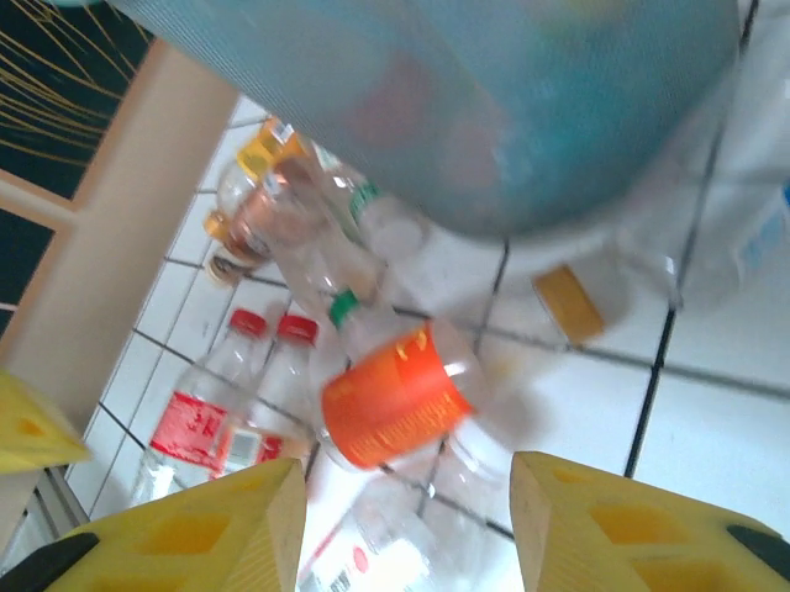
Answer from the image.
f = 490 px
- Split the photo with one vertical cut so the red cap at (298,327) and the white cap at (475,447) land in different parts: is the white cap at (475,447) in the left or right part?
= right
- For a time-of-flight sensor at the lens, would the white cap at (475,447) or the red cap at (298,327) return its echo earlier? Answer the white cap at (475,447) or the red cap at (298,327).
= the white cap
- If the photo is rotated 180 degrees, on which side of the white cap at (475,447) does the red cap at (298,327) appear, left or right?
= right
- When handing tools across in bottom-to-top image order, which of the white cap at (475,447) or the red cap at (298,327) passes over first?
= the white cap
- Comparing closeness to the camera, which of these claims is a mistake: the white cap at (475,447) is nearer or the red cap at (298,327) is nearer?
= the red cap is nearer
